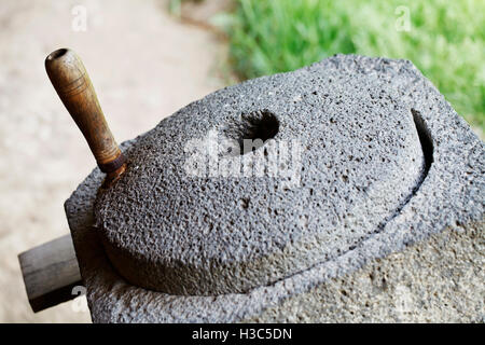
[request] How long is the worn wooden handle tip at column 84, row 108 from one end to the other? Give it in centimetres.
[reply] Maybe 12.7 cm.
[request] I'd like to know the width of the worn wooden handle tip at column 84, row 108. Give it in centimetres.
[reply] Close to 2.8 cm.
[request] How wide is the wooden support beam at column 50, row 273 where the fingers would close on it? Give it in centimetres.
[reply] The wooden support beam at column 50, row 273: about 7.9 cm.
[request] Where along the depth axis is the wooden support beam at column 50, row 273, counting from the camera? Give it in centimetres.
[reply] About 101.7 cm from the camera.
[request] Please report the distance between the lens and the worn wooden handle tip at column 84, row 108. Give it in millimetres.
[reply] 800 mm from the camera.
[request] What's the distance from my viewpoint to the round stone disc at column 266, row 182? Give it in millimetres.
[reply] Roughly 790 mm from the viewpoint.
